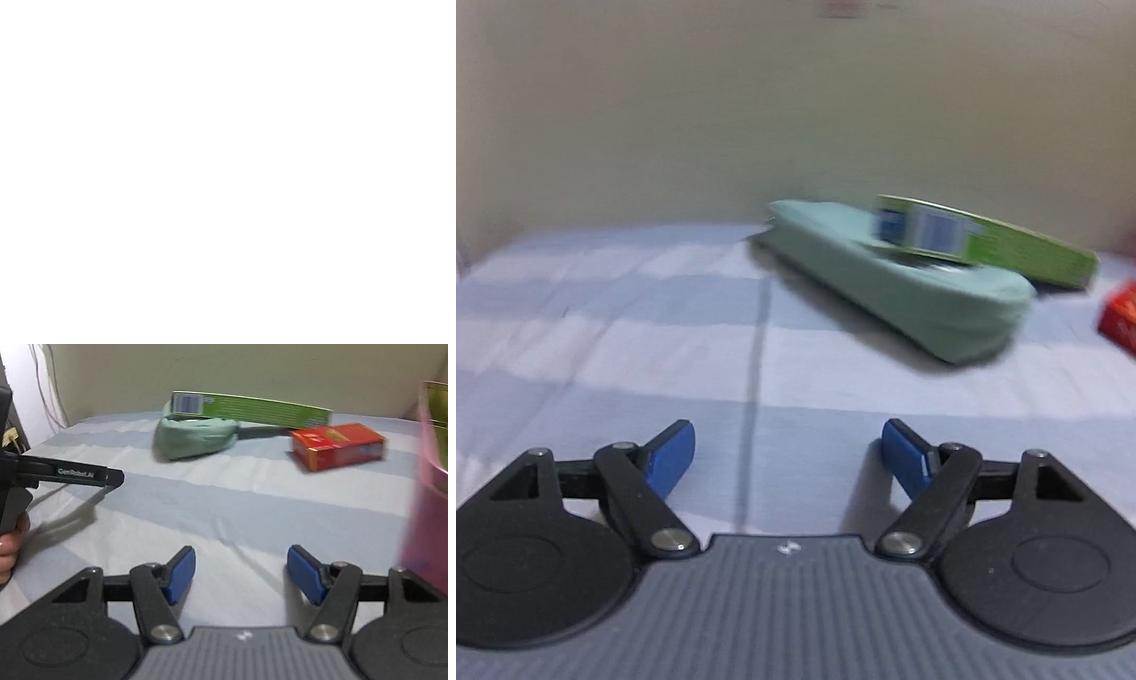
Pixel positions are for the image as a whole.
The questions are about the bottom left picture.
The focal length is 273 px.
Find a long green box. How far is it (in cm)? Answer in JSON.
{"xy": [256, 408], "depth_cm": 31.0}
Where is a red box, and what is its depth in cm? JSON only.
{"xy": [337, 446], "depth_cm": 23.5}
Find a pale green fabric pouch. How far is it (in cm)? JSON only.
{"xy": [198, 437], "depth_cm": 29.6}
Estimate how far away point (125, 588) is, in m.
0.08
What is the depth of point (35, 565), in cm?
16.4
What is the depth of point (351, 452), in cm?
23.8
